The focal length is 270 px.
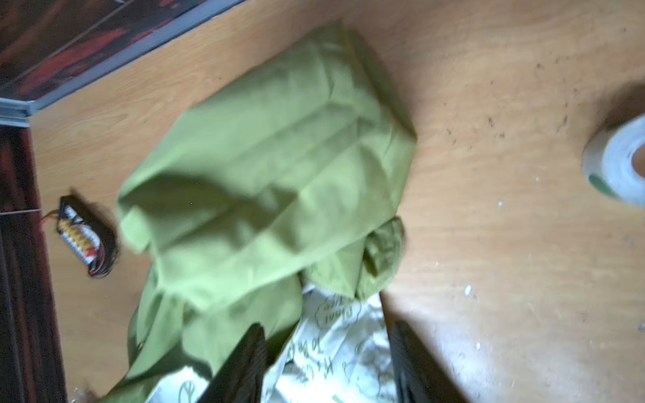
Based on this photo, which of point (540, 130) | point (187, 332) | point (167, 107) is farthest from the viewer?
point (167, 107)

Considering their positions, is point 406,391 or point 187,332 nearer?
point 406,391

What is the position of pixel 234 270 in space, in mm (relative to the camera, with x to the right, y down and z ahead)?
(-50, 37, 154)

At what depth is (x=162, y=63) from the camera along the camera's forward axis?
353mm

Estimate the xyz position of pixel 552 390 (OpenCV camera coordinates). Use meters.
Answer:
(0.182, 0.140, 0.216)

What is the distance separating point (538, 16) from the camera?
0.19 meters

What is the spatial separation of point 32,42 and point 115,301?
38.2 centimetres

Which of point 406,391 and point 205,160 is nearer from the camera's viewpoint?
point 406,391

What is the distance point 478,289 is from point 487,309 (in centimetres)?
1.7

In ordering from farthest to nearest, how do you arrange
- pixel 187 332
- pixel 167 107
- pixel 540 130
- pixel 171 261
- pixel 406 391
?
pixel 167 107
pixel 187 332
pixel 540 130
pixel 171 261
pixel 406 391

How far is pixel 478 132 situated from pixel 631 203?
0.11 m

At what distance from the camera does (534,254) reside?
0.21 m

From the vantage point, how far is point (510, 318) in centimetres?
22.1

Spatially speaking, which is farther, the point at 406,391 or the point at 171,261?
the point at 171,261

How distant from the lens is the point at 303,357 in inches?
10.13

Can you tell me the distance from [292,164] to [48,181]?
24.31 inches

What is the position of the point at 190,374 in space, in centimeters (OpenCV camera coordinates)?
(-13.0, 15.8, 27.1)

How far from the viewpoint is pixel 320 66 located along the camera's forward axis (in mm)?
150

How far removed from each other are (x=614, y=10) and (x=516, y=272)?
187mm

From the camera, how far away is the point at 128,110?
0.39 meters

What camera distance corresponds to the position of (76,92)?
44.3 cm

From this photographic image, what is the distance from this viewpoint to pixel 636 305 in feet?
0.62

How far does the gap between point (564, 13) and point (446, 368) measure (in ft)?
0.93
